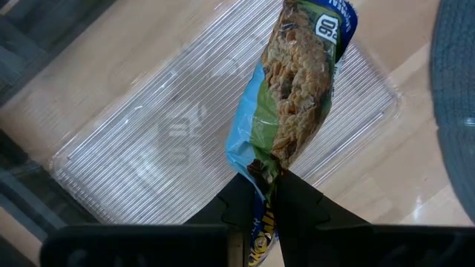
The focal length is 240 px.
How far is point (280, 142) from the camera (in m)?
0.08
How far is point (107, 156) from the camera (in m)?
0.15
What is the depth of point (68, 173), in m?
0.15
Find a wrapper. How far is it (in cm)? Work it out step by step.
Location: (284, 106)
Edge pixels: (238, 107), (311, 139)
Span in the image = sqrt((311 - 238)^2 + (139 - 107)^2) = 80 px
Actual span ≈ 2.9 cm
Depth = focal length * actual span / span in the image = 240 * 2.9 / 80 = 8.7 cm
